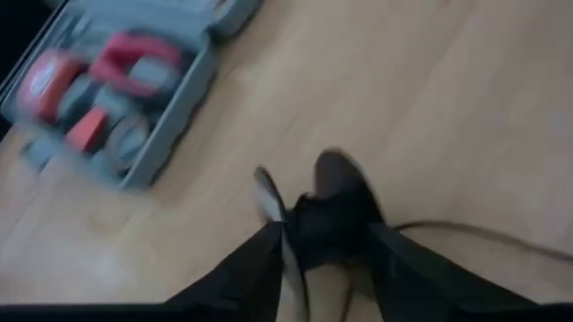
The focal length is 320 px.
Q: How much more forward travel do the fingers need to be level with the puck at (344, 194)? (Unit: meters) Leave out the unit.
A: 0.026
Q: Is the puck at (344, 194) on the left or right of the gripper as seen in the photo?
A: right
